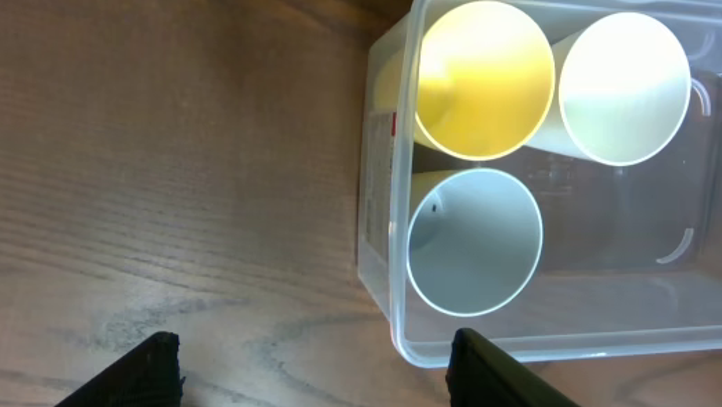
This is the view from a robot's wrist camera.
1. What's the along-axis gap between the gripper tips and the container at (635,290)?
22 cm
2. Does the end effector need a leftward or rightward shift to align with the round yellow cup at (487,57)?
Right
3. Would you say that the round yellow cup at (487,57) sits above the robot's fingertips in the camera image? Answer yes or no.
Yes
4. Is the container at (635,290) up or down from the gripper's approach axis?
Down
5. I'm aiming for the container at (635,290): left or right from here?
Right
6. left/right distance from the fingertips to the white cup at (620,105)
Right: 17 cm
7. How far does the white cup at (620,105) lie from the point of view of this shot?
24 cm
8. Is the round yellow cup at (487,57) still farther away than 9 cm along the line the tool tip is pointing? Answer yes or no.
Yes
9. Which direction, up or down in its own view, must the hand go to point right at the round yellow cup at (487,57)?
Up
